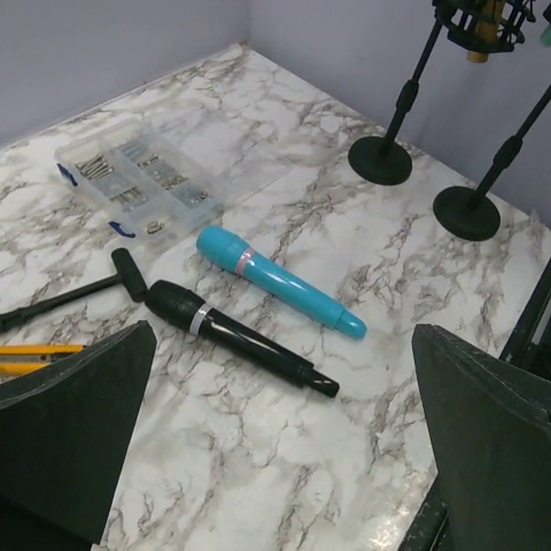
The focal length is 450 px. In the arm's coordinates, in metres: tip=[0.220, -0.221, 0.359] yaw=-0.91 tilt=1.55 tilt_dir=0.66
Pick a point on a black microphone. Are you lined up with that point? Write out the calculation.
Black microphone: pixel (170, 301)
Where the gripper would land if lowered straight down: (235, 528)
Gap right in the image ≈ -0.093 m
Gap up in the image ≈ 0.211 m
Image right, in the arm's axes = (cos(yaw), sin(yaw)) = (cos(-0.91), sin(-0.91)) = (0.614, -0.790)
Image up, in the arm's axes = (-sin(yaw), cos(yaw)) = (0.790, 0.614)
Move = gap right · image right + gap up · image up = -0.093 · (0.614, -0.790) + 0.211 · (0.790, 0.614) = (0.110, 0.203) m
Target = tip + move = (0.220, -0.221) + (0.110, 0.203) = (0.330, -0.018) m
Length of the move = √(0.110² + 0.203²) = 0.231 m
Lined up (within 0.02 m)? 0.231 ≥ 0.02, so no
